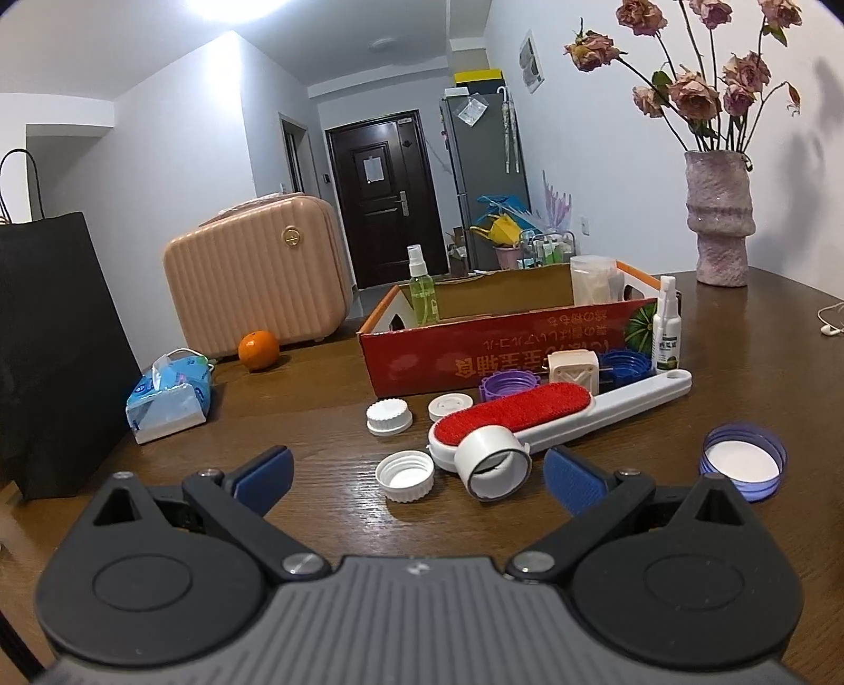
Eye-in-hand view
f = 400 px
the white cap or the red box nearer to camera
The white cap is nearer.
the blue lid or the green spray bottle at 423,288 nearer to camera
The blue lid is nearer.
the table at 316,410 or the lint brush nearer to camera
The lint brush is nearer.
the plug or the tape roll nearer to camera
The tape roll is nearer.
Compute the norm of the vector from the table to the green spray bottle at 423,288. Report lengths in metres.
Around 0.227 m, point to point.
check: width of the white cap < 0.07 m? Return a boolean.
true
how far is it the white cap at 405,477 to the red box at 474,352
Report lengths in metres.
I get 0.153 m.
